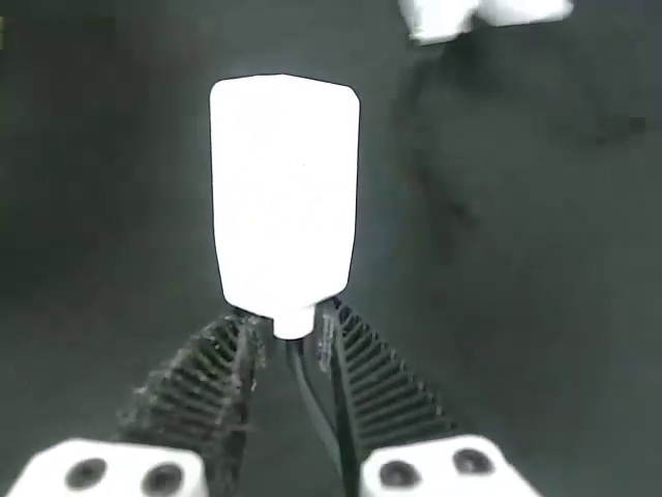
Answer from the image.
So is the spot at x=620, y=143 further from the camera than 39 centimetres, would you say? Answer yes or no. No.
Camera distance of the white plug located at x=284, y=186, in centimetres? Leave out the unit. 10.7
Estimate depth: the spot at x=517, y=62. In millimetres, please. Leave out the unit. 282
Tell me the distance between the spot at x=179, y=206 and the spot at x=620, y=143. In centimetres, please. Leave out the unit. 27.6
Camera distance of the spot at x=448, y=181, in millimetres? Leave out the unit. 284
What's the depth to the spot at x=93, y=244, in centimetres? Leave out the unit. 25.0
